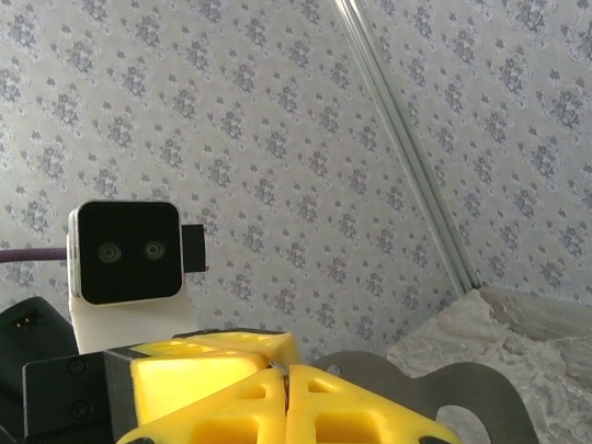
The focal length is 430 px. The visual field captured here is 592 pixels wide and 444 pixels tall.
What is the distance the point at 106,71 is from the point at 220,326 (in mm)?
464

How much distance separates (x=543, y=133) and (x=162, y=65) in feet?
1.949

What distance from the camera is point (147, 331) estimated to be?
0.176 m

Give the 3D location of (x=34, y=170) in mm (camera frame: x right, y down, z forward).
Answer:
(-406, -80, 647)

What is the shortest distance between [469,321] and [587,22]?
0.476 m

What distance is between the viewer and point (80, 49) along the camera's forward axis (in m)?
0.668

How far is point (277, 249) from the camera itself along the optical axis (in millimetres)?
779

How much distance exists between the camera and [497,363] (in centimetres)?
61.8

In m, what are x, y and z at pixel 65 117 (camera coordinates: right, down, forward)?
(-0.364, -0.164, 0.661)

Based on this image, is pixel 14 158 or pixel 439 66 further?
pixel 439 66

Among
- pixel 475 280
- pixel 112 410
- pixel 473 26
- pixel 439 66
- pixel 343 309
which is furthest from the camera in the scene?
pixel 475 280

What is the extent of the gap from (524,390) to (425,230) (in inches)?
15.37

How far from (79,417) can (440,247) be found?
0.836 metres

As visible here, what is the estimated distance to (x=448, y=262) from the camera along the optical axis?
0.894 m

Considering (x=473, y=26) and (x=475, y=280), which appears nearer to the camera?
(x=473, y=26)

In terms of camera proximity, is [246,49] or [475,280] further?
[475,280]

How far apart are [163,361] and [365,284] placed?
758 mm

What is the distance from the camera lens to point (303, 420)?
6.8 cm

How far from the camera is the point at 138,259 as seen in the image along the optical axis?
175mm

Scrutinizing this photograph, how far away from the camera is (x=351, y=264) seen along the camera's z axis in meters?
0.829

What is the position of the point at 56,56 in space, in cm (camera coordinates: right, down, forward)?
(-37.6, -26.0, 65.7)

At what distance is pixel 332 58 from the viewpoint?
2.669 ft

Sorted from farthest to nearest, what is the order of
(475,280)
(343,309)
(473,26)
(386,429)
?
1. (475,280)
2. (343,309)
3. (473,26)
4. (386,429)
